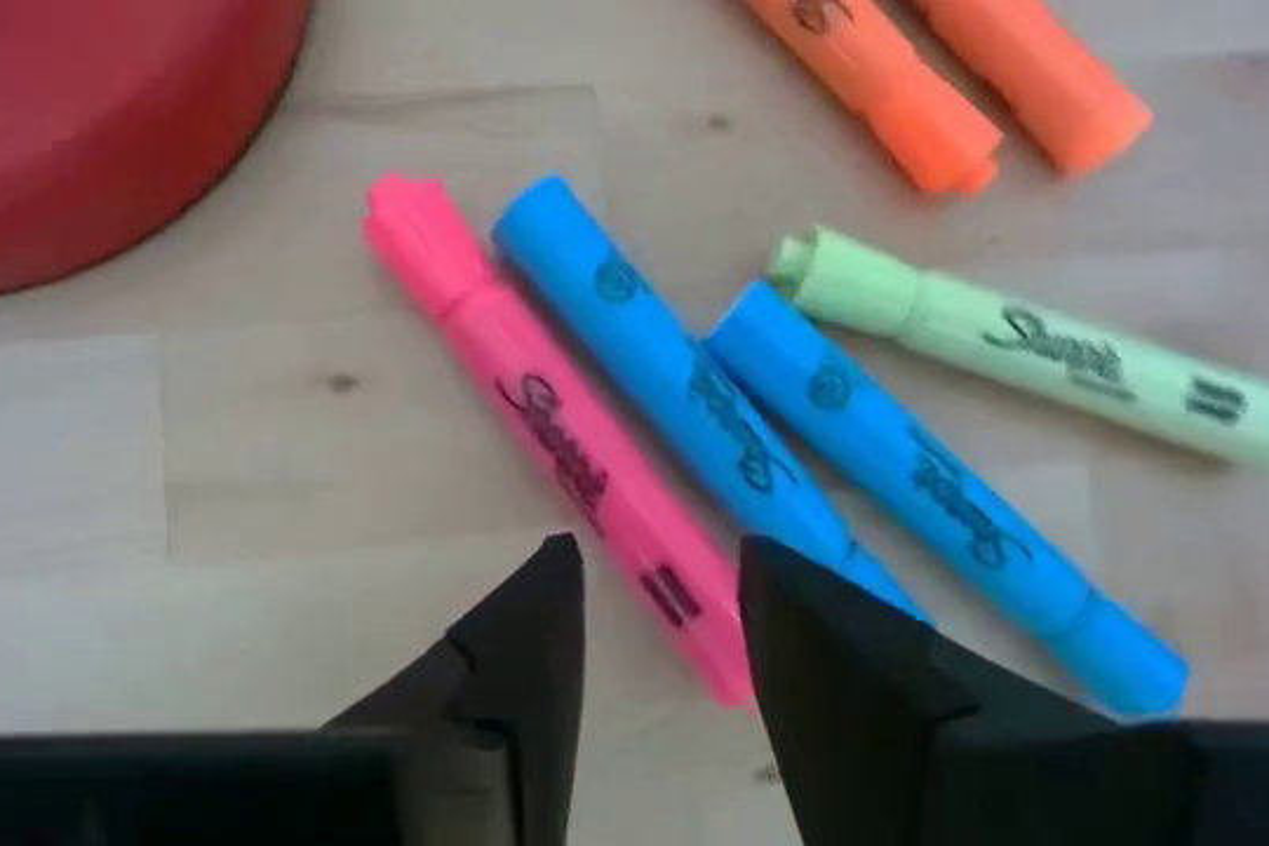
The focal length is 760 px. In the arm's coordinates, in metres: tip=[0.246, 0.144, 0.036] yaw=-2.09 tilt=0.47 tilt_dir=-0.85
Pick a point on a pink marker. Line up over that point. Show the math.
Pink marker: pixel (560, 421)
Spot straight below the gripper: (605, 550)
Offset right in the picture ≈ -0.009 m
Offset up in the picture ≈ 0.025 m
Picture right, in the arm's axes = (cos(yaw), sin(yaw)) = (cos(-2.09), sin(-2.09)) = (-0.496, -0.868)
Picture up, in the arm's axes = (-sin(yaw), cos(yaw)) = (0.868, -0.496)
Move = offset right × picture right + offset up × picture up = -0.009 × (-0.496, -0.868) + 0.025 × (0.868, -0.496) = (0.026, -0.005) m
New position = tip + move = (0.246, 0.144) + (0.026, -0.005) = (0.272, 0.139) m
Length of the move = √(0.026² + (-0.005)²) = 0.026 m
Lined up to begin with (within 0.02 m)? 0.026 ≥ 0.02, so no
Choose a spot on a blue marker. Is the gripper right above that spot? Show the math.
Blue marker: pixel (790, 365)
Spot straight below the gripper: (605, 550)
Offset right in the picture ≈ 0.036 m
Offset up in the picture ≈ 0.037 m
Picture right, in the arm's axes = (cos(yaw), sin(yaw)) = (cos(-2.09), sin(-2.09)) = (-0.496, -0.868)
Picture up, in the arm's axes = (-sin(yaw), cos(yaw)) = (0.868, -0.496)
Move = offset right × picture right + offset up × picture up = 0.036 × (-0.496, -0.868) + 0.037 × (0.868, -0.496) = (0.014, -0.050) m
New position = tip + move = (0.246, 0.144) + (0.014, -0.050) = (0.260, 0.094) m
Length of the move = √(0.014² + (-0.050)²) = 0.052 m
Lined up (within 0.02 m)? 0.052 ≥ 0.02, so no
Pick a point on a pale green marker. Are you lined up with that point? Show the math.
Pale green marker: pixel (1197, 403)
Spot straight below the gripper: (605, 550)
Offset right in the picture ≈ 0.131 m
Offset up in the picture ≈ 0.031 m
Picture right, in the arm's axes = (cos(yaw), sin(yaw)) = (cos(-2.09), sin(-2.09)) = (-0.496, -0.868)
Picture up, in the arm's axes = (-sin(yaw), cos(yaw)) = (0.868, -0.496)
Move = offset right × picture right + offset up × picture up = 0.131 × (-0.496, -0.868) + 0.031 × (0.868, -0.496) = (-0.038, -0.129) m
New position = tip + move = (0.246, 0.144) + (-0.038, -0.129) = (0.208, 0.015) m
Length of the move = √((-0.038)² + (-0.129)²) = 0.134 m
Lined up (within 0.02 m)? 0.134 ≥ 0.02, so no
